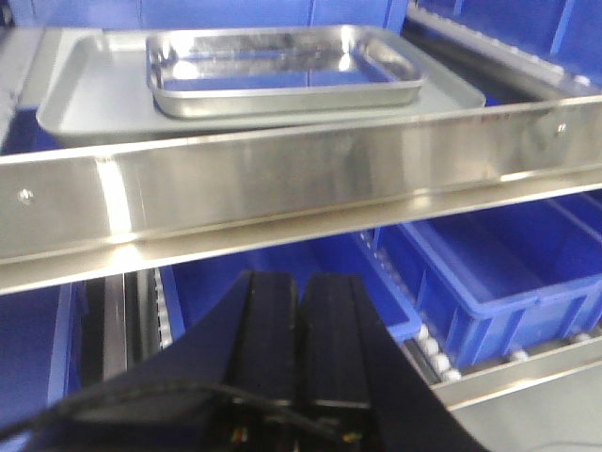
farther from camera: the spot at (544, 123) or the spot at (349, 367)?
The spot at (544, 123) sits farther back.
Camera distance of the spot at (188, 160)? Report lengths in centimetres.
31.1 cm or so.
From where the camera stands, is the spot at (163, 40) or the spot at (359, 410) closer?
The spot at (359, 410), it seems.
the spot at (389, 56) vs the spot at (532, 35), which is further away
Looks like the spot at (532, 35).
